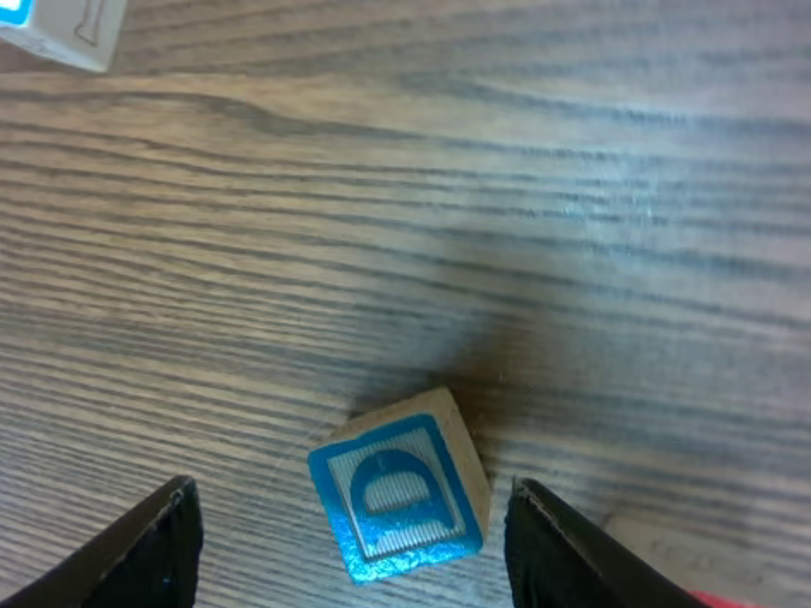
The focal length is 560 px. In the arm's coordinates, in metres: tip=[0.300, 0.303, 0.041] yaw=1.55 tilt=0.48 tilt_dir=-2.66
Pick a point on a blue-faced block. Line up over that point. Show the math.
Blue-faced block: pixel (396, 469)
Going straight down, the gripper lands at: (370, 480)
Error right in the image ≈ 0.005 m
Error up in the image ≈ 0.003 m
Image right, in the arm's axes = (cos(yaw), sin(yaw)) = (cos(1.55), sin(1.55)) = (0.021, 1.000)
Image up, in the arm's axes = (-sin(yaw), cos(yaw)) = (-1.000, 0.021)
Move = error right · image right + error up · image up = 0.005 · (0.021, 1.000) + 0.003 · (-1.000, 0.021) = (-0.003, 0.005) m
New position = tip + move = (0.300, 0.303) + (-0.003, 0.005) = (0.297, 0.308) m
Distance to move = √((-0.003)² + 0.005²) = 0.006 m
Lined up to begin with (within 0.02 m)? 0.006 < 0.02, so yes
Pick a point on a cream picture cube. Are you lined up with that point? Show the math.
Cream picture cube: pixel (64, 28)
Going straight down, the gripper lands at: (370, 480)
Error right in the image ≈ -0.087 m
Error up in the image ≈ 0.108 m
Image right, in the arm's axes = (cos(yaw), sin(yaw)) = (cos(1.55), sin(1.55)) = (0.021, 1.000)
Image up, in the arm's axes = (-sin(yaw), cos(yaw)) = (-1.000, 0.021)
Move = error right · image right + error up · image up = -0.087 · (0.021, 1.000) + 0.108 · (-1.000, 0.021) = (-0.110, -0.085) m
New position = tip + move = (0.300, 0.303) + (-0.110, -0.085) = (0.190, 0.218) m
Distance to move = √((-0.110)² + (-0.085)²) = 0.139 m
Lined up (within 0.02 m)? 0.139 ≥ 0.02, so no
